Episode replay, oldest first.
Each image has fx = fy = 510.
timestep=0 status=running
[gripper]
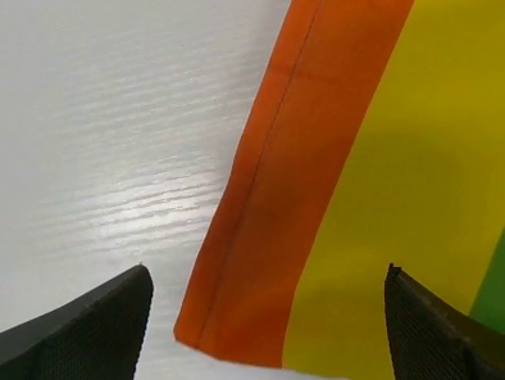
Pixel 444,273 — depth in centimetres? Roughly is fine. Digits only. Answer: 19
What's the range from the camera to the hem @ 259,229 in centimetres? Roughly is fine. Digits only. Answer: 20
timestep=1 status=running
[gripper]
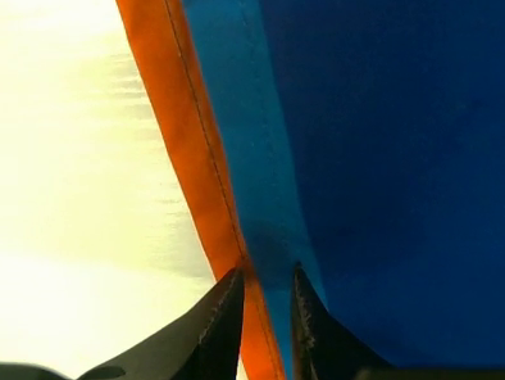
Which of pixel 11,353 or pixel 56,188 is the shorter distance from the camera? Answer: pixel 56,188
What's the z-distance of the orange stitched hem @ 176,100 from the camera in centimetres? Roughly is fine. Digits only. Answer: 13
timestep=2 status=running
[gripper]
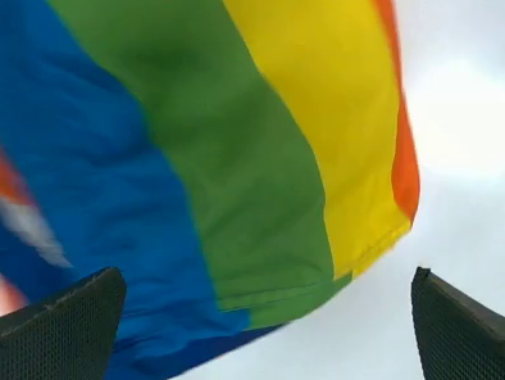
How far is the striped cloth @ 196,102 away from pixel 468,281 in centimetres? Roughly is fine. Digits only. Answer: 26
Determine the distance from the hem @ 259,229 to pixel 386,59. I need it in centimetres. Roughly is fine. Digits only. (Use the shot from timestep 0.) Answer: 8
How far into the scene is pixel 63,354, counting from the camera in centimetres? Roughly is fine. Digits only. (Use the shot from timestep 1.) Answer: 18
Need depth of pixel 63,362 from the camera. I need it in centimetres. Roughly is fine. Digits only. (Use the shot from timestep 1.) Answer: 18
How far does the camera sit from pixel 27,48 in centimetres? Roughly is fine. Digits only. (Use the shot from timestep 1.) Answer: 13
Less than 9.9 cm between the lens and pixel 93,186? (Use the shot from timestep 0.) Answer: No
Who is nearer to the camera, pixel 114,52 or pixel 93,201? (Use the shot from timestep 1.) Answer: pixel 114,52
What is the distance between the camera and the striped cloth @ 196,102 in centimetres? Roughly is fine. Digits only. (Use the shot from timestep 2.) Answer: 25
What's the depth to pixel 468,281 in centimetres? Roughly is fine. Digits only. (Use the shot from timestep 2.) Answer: 37
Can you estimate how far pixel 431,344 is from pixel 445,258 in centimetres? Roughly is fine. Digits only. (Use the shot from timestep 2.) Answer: 26
